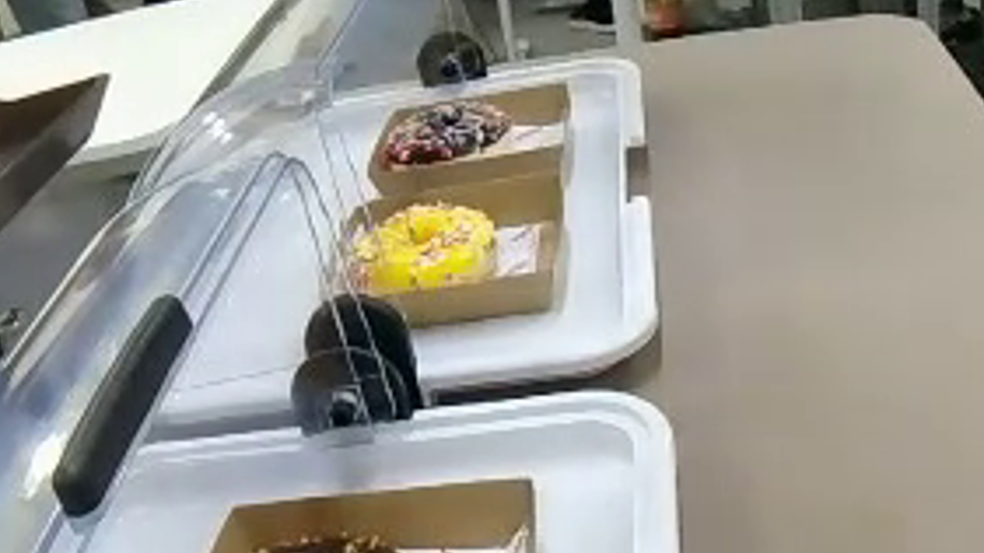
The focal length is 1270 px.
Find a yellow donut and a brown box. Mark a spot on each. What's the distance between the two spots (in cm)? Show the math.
Yellow donut: at (425, 243), depth ≈ 76.0 cm
Brown box: at (474, 512), depth ≈ 55.1 cm
Gap across the image ≈ 14.2 cm
Depth gap = 76.0 - 55.1 = 20.9 cm
Distance = √(gap across the image² + depth gap²) = √(14.2² + 20.9²) = 25.3 cm
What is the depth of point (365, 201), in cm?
87.6
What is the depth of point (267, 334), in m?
0.74
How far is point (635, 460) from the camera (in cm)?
56.3
